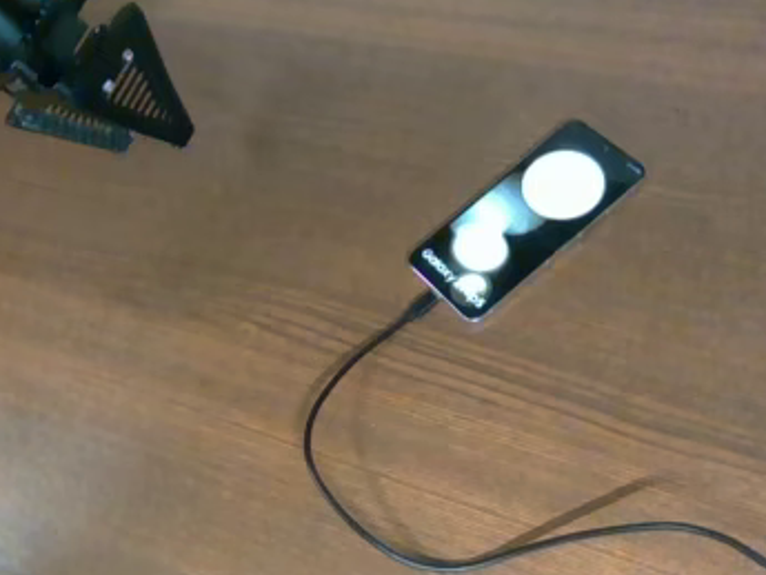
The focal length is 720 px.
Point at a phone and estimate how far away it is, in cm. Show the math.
Position in the image: (531, 214)
Endpoints: (438, 294), (614, 144)
Apparent size = √((614 − 438)² + (294 − 144)²) = 231 px
True size ≈ 16.7 cm
Depth = focal length × true size ÷ apparent size = 720 × 16.7 ÷ 231 = 52.1 cm
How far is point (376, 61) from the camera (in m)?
0.592
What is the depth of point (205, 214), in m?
0.571
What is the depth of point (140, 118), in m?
0.413
